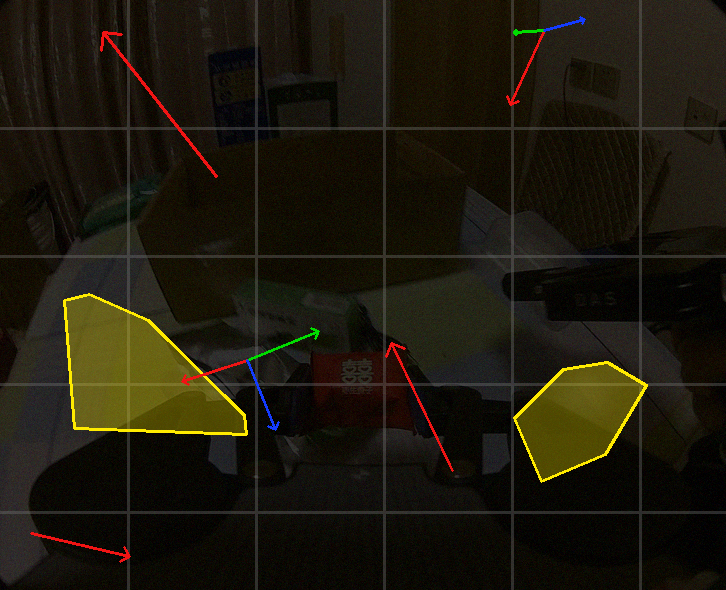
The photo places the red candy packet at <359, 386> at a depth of 0.132 meters.
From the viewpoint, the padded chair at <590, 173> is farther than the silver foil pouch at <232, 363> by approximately 0.435 meters.
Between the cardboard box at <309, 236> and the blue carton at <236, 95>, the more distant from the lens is the blue carton.
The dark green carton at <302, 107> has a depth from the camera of 0.512 meters.
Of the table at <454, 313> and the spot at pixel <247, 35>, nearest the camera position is the table at <454, 313>.
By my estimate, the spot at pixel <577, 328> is 0.321 meters from the camera.
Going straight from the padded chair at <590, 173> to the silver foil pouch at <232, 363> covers 0.890 meters.
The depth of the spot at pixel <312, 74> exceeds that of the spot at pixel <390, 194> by 0.955 meters.
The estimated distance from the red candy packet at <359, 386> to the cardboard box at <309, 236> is 0.208 meters.
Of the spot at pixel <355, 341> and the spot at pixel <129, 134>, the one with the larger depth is the spot at pixel <129, 134>.
